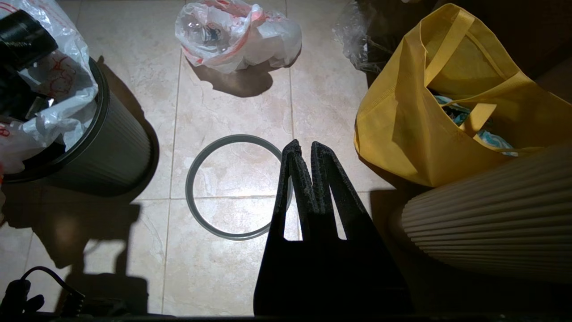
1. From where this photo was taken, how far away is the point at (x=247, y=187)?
80.6 centimetres
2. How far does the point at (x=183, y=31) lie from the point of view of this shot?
87.1 centimetres
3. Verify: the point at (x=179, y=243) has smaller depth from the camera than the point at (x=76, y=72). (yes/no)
no
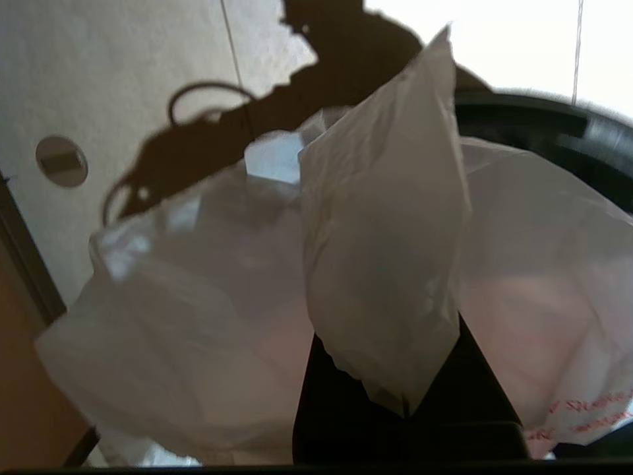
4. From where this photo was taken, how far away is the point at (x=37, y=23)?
42.5 centimetres
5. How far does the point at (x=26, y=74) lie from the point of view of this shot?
44.8 centimetres
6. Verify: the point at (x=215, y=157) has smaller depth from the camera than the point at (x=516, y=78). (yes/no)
no
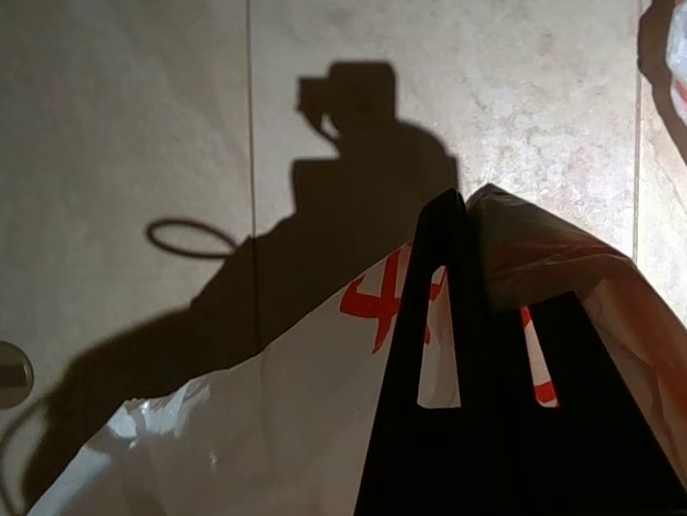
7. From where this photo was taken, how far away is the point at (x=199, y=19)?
52.3 centimetres
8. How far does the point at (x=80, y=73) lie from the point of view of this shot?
54.3 centimetres
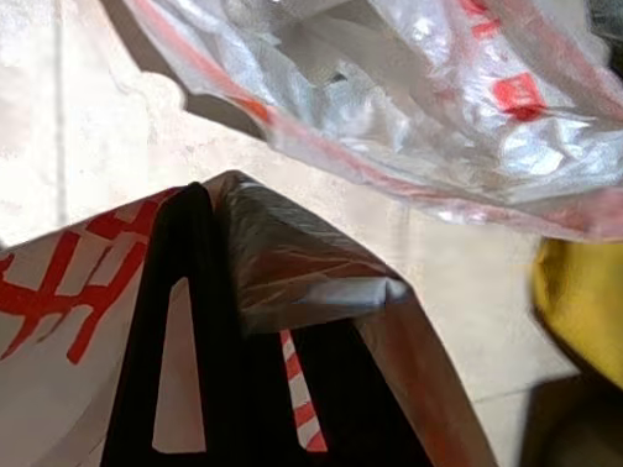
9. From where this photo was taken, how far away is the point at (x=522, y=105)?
43.7 centimetres
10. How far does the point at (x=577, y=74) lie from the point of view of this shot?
43.6 centimetres
